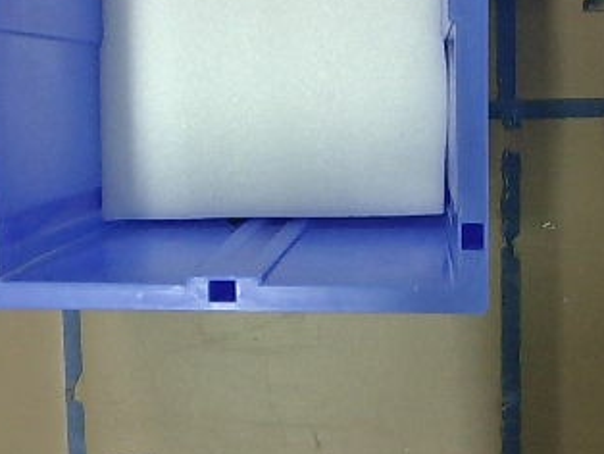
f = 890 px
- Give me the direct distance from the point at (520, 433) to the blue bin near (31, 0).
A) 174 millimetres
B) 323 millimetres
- B
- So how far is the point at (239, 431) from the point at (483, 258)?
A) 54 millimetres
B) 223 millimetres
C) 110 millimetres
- B
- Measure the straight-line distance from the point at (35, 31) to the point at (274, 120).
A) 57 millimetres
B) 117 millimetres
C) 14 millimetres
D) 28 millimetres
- B
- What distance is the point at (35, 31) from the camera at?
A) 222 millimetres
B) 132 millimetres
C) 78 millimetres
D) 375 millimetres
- D
